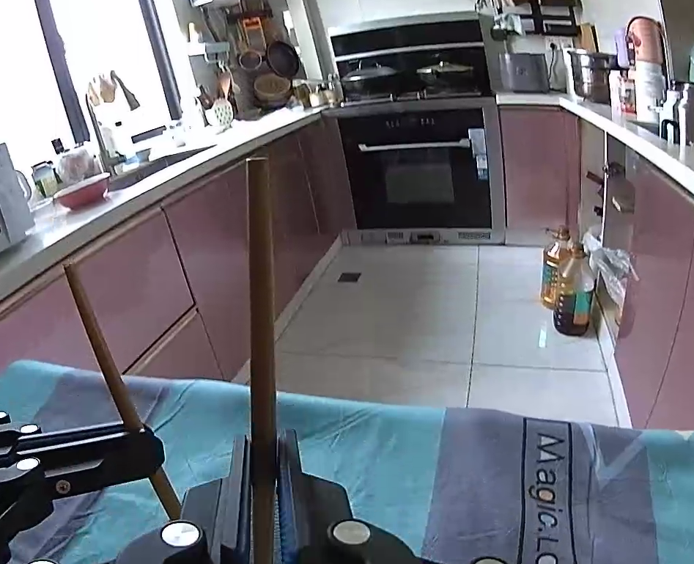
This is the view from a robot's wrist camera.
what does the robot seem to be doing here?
gripping thin wooden sticks
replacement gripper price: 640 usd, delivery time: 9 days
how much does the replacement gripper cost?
640 usd
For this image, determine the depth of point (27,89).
1.28 m
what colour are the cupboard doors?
pink
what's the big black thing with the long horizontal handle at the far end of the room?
it's a built-in oven under the stove.
